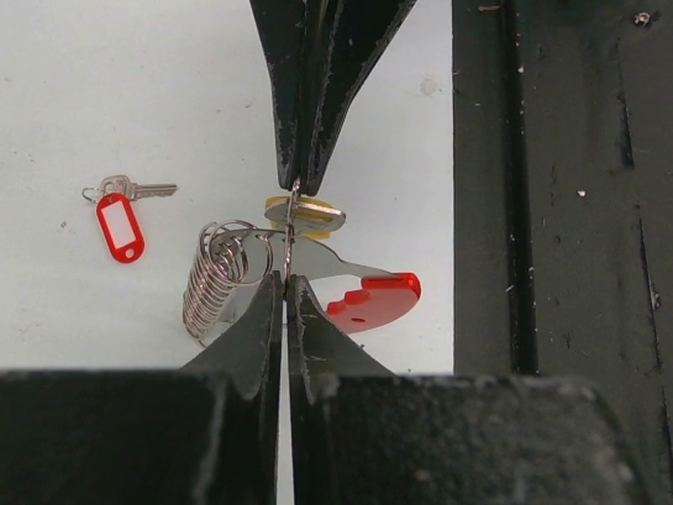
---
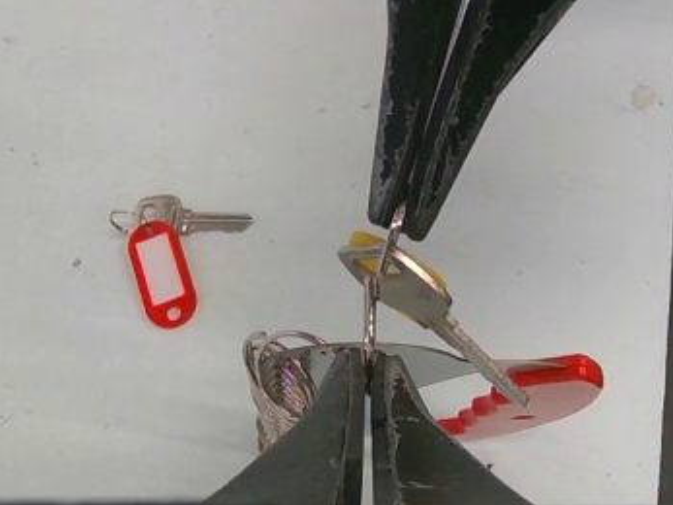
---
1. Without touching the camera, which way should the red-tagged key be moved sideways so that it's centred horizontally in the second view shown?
right
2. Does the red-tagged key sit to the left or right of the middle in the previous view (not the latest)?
left
